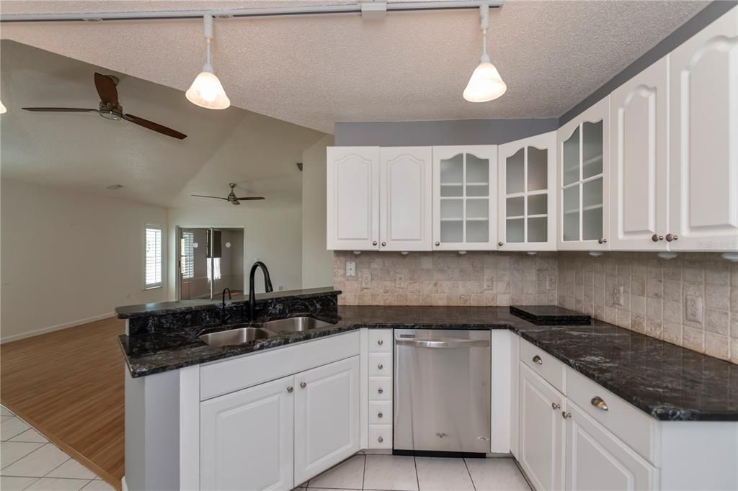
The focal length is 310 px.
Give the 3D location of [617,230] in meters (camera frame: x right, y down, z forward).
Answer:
(1.17, -0.07, 1.44)

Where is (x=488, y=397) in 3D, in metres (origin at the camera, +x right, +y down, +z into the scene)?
(0.75, 0.95, 1.90)

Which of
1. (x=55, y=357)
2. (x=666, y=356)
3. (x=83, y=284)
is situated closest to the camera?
(x=666, y=356)

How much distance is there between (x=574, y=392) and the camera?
49.7 inches

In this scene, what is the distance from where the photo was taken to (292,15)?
1.32 meters

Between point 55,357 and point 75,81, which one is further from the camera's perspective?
point 55,357

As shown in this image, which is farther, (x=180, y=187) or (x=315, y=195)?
(x=180, y=187)

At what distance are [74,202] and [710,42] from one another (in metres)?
7.67

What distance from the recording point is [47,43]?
4.92ft

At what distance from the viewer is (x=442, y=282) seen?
2500mm

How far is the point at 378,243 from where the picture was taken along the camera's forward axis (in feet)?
7.41

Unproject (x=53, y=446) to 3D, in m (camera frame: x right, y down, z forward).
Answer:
(-2.21, 1.41, 2.14)

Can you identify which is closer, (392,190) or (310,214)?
(392,190)

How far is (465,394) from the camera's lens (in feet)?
6.24

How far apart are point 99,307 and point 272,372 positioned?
6310 millimetres

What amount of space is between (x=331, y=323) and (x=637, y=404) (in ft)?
4.76

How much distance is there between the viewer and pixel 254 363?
57.4 inches

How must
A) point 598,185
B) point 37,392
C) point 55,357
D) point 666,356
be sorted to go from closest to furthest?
point 666,356, point 598,185, point 37,392, point 55,357

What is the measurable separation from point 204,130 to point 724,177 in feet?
16.5

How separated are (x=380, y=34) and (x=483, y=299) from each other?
6.48 feet

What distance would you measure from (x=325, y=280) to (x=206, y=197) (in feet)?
12.5

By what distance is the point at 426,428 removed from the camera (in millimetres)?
1930

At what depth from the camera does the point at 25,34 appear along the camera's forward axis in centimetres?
143
